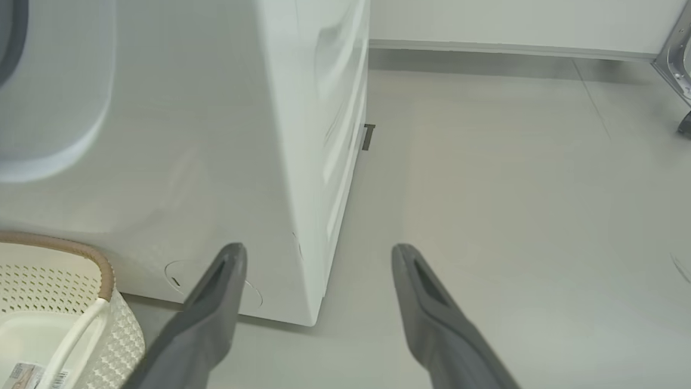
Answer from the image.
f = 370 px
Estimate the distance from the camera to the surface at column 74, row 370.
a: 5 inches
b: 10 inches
b: 10 inches

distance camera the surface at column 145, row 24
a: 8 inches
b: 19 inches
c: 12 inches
a: 8 inches

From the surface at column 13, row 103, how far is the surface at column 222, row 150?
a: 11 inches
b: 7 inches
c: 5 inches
b: 7 inches

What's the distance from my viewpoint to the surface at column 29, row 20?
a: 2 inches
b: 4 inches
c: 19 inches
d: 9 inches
d: 9 inches

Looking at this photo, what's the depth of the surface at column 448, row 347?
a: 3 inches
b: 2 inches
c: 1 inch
a: 3 inches

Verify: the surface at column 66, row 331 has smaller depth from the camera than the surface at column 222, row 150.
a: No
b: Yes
a: No

